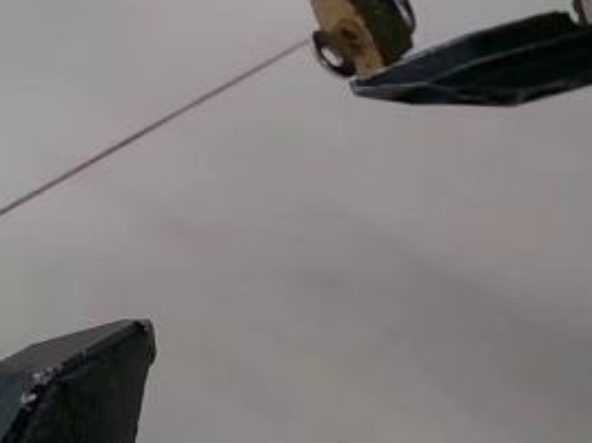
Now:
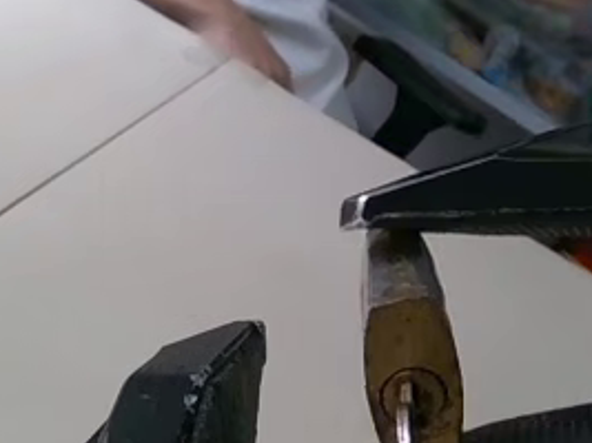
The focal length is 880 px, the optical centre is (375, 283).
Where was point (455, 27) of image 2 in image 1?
out of view
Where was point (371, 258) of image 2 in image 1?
moved
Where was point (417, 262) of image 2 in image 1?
moved
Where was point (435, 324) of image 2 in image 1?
moved
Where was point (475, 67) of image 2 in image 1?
out of view
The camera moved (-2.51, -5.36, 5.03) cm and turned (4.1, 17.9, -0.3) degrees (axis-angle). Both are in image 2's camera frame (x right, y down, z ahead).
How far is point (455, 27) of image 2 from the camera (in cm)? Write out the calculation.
Match in image 1: out of view, so can't triangulate
Estimated depth ≈ 138.4 cm
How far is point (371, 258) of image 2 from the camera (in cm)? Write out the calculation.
Match in image 1: it moved, so can't triangulate
Estimated depth ≈ 12.1 cm
